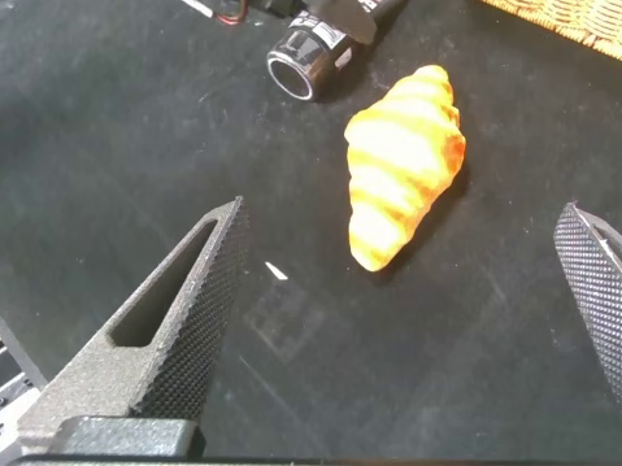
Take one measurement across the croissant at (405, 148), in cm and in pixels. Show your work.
Real size: about 11.7 cm
Edge pixels: (402, 78), (409, 240)
Size in pixels = sqrt((409 - 402)^2 + (240 - 78)^2) = 162 px
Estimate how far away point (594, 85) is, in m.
0.295
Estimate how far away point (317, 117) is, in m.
0.346
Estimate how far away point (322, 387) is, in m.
0.288
